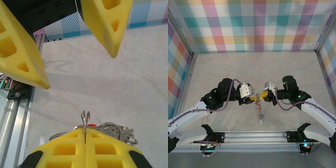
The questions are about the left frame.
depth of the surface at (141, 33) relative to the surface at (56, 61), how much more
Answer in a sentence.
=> The gap is 8.1 cm.
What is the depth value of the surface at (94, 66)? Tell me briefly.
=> About 47.8 cm.
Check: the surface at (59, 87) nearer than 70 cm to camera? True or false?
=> True.
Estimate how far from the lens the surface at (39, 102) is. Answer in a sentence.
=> I'd estimate 39.1 cm.
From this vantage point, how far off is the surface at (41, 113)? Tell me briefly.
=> Close to 36.3 cm.
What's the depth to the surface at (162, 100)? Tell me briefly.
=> Estimated at 35.5 cm.
